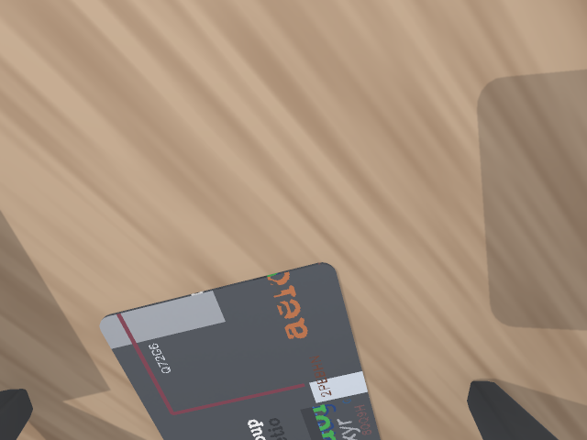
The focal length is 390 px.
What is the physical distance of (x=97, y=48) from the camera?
0.07 metres

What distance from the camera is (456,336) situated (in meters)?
0.09

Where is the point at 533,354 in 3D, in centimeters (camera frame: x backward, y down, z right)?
(-9.2, 3.2, 5.7)

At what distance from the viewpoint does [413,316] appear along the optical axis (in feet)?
0.28

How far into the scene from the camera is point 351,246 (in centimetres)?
8.0

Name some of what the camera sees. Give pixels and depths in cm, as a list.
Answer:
- card [249, 361]: 9.0 cm

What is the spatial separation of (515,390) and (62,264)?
11.0 centimetres

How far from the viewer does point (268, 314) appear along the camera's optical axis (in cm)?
8.5

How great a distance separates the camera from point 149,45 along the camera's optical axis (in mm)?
65

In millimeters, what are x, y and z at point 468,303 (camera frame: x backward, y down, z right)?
(-86, 19, 39)

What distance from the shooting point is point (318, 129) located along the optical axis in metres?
0.07

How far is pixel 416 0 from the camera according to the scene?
0.06 m
